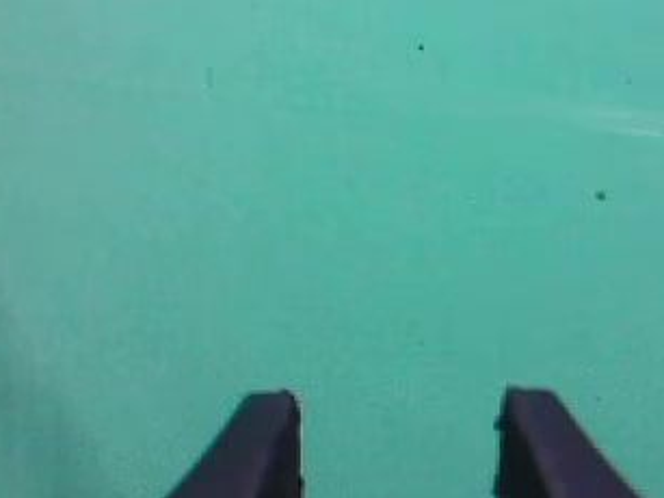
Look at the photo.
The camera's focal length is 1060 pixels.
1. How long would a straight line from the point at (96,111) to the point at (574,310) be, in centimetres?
17.9
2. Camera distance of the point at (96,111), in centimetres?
37.5
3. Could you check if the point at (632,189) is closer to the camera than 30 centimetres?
No
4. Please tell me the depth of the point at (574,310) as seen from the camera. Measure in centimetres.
31.5
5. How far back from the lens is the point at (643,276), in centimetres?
32.5
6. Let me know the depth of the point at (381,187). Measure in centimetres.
35.3
